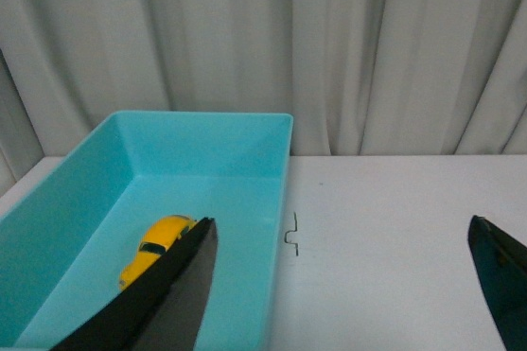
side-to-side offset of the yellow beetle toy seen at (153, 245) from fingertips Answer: left by 15.8 centimetres
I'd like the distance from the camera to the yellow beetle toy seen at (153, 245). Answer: 37.7 centimetres
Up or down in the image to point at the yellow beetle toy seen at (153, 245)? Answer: down
